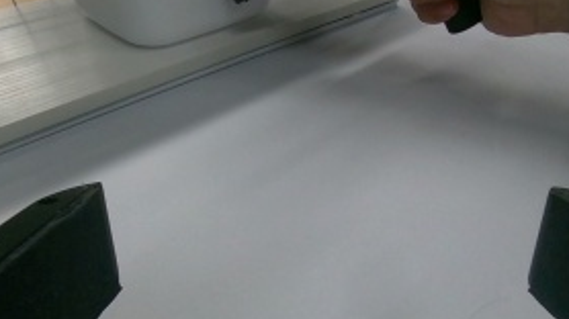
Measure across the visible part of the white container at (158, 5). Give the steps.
Real size: about 12.4 cm
Opposite edges: (80, 7), (265, 7)
Size in pixels = 265 - 80 = 185 px
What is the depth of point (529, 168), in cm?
23.5
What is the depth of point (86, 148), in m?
0.232
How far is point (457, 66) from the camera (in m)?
0.314
